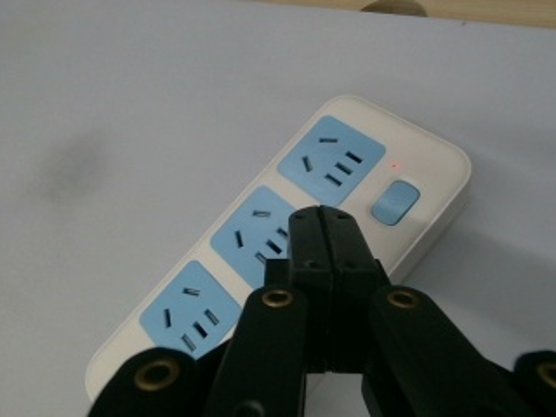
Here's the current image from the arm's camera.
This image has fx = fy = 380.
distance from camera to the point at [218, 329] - 14.0 cm
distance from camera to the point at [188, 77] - 24.8 cm
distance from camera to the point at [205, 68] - 24.5 cm
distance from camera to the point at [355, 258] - 7.8 cm
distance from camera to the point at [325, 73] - 21.1 cm
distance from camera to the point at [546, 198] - 14.9 cm
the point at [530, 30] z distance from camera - 18.2 cm
